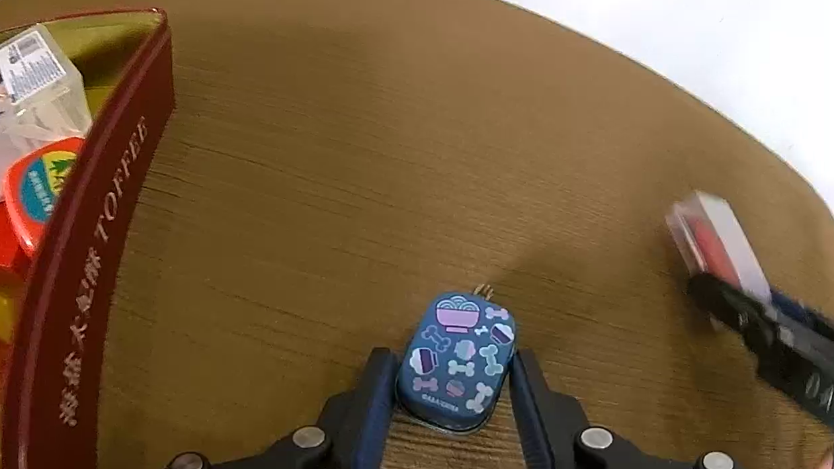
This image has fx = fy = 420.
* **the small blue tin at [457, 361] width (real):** 2.8 cm
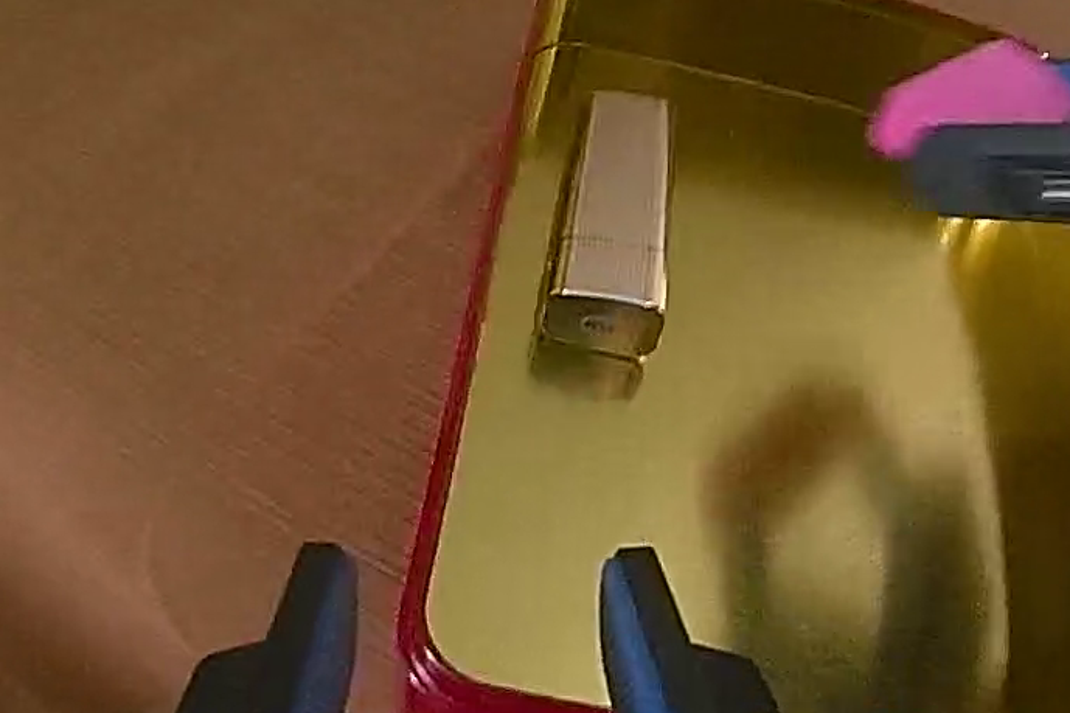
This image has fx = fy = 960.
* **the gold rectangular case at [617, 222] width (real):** 2.9 cm
